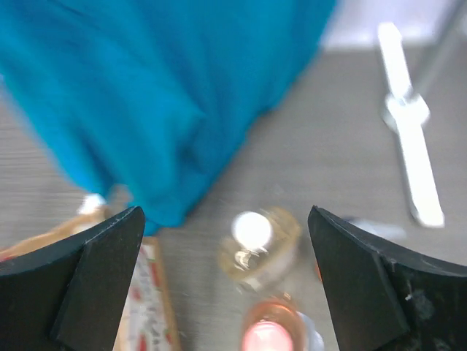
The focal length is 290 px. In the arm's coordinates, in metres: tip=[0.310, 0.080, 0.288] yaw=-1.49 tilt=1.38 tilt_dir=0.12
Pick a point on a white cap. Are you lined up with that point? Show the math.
White cap: at (255, 237)
Where the gripper would land if it went straight down: (257, 268)
Offset right in the image ≈ 0.004 m
Offset up in the image ≈ 0.018 m
Image right, in the arm's axes = (cos(yaw), sin(yaw)) = (cos(-1.49), sin(-1.49)) = (0.081, -0.997)
Image up, in the arm's axes = (-sin(yaw), cos(yaw)) = (0.997, 0.081)
Move = offset right × image right + offset up × image up = 0.004 × (0.081, -0.997) + 0.018 × (0.997, 0.081) = (0.018, -0.003) m
Goal = tip + move = (0.310, 0.080) + (0.018, -0.003) = (0.328, 0.077) m
Distance to move = √(0.018² + (-0.003)²) = 0.018 m
Lined up (within 0.02 m)? 0.018 < 0.02, so yes
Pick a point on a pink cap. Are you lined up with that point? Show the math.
Pink cap: at (269, 333)
Where the gripper would land if it went straight down: (257, 268)
Offset right in the image ≈ 0.014 m
Offset up in the image ≈ -0.055 m
Image right, in the arm's axes = (cos(yaw), sin(yaw)) = (cos(-1.49), sin(-1.49)) = (0.081, -0.997)
Image up, in the arm's axes = (-sin(yaw), cos(yaw)) = (0.997, 0.081)
Move = offset right × image right + offset up × image up = 0.014 × (0.081, -0.997) + (-0.055) × (0.997, 0.081) = (-0.054, -0.018) m
Goal = tip + move = (0.310, 0.080) + (-0.054, -0.018) = (0.256, 0.062) m
Distance to move = √((-0.054)² + (-0.018)²) = 0.057 m
Lined up (within 0.02 m)? 0.057 ≥ 0.02, so no
